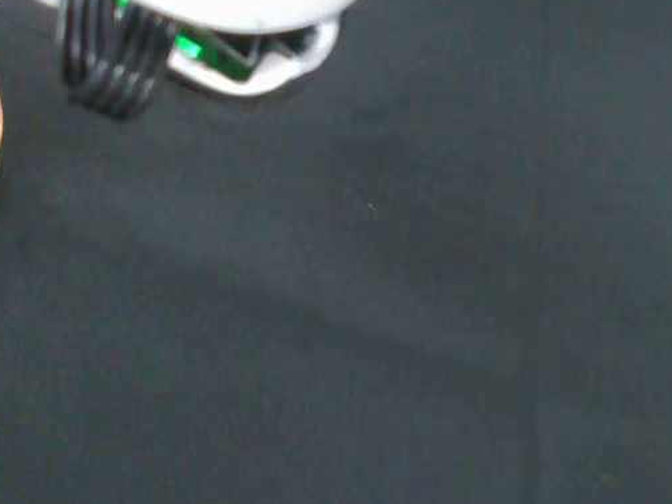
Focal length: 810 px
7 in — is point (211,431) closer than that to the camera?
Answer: nope
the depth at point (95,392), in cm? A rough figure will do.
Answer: Roughly 29 cm from the viewpoint.
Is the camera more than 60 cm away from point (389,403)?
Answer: nope
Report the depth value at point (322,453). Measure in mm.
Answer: The depth is 325 mm.
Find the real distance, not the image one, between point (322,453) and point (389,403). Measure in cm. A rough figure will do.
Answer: Around 4 cm, point to point.
